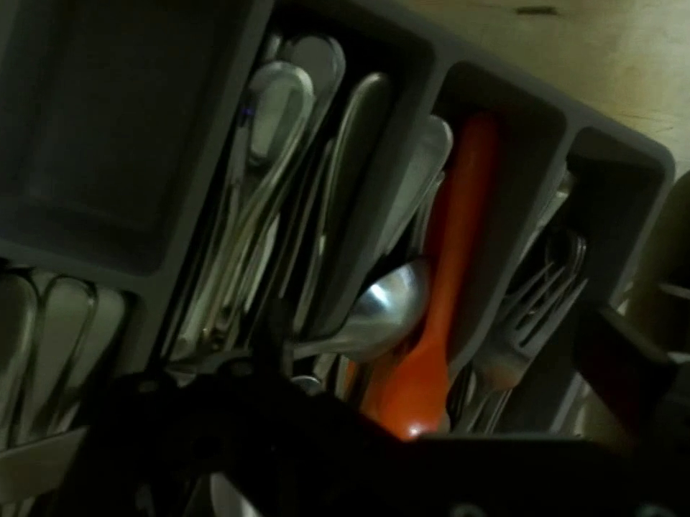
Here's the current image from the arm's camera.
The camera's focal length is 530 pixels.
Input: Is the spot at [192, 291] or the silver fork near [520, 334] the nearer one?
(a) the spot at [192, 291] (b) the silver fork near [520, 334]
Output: (a)
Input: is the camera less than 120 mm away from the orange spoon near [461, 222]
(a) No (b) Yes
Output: (a)
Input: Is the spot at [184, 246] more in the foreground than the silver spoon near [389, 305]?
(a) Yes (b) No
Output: (a)
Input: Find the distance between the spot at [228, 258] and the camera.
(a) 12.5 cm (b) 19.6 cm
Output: (b)
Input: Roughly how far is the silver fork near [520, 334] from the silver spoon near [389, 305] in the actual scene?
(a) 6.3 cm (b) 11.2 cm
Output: (a)
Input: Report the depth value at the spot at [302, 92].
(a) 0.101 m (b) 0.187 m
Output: (b)
